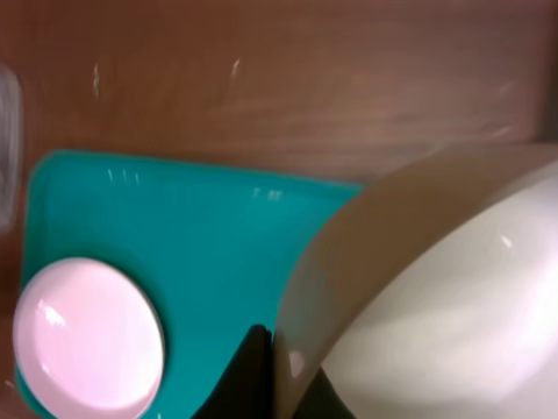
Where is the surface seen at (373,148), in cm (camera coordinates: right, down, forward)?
(8.5, -5.5, 34.2)

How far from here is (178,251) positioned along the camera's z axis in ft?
1.273

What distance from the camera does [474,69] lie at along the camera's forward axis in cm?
32.1

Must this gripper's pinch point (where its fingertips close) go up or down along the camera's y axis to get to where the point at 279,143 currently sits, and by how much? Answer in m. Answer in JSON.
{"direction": "up", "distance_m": 0.097}

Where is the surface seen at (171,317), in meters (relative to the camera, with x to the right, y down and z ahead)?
(-0.113, 0.113, 0.393)

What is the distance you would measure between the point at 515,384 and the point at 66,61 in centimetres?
47.6

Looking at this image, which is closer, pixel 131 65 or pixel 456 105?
pixel 456 105

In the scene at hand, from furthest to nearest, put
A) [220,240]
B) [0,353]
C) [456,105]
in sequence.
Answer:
[0,353], [220,240], [456,105]

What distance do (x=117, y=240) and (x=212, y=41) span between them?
229mm

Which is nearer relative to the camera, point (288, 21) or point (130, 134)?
point (288, 21)

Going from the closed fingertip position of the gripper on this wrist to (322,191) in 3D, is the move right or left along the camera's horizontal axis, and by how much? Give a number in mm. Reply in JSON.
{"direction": "right", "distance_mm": 42}

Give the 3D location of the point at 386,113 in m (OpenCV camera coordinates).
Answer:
(0.096, -0.086, 0.338)

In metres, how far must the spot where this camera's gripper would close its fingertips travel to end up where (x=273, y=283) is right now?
0.274

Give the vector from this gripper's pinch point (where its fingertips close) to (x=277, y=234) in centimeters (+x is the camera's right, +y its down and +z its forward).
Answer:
(0.0, -1.0, 26.9)

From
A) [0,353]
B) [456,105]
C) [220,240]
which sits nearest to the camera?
[456,105]

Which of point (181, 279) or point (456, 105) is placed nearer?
point (456, 105)

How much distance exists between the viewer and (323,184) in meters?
0.352

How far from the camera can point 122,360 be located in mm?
407

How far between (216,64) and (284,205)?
0.154m

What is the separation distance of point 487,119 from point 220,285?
0.288 m

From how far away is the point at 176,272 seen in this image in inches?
15.34

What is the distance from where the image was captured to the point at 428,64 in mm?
329

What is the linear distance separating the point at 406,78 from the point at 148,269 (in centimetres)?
31.4

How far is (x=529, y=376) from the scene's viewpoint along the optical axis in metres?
0.106

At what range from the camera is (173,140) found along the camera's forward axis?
0.384 metres

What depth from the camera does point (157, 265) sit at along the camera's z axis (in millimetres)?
394

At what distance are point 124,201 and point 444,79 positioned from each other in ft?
1.092
